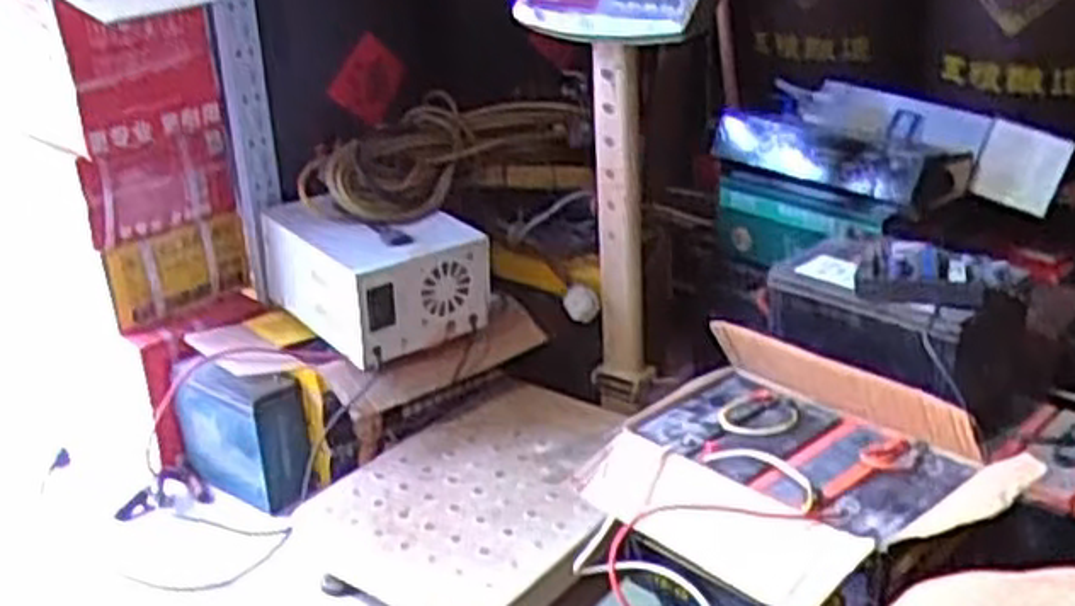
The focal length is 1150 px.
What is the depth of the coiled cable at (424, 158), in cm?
152.8
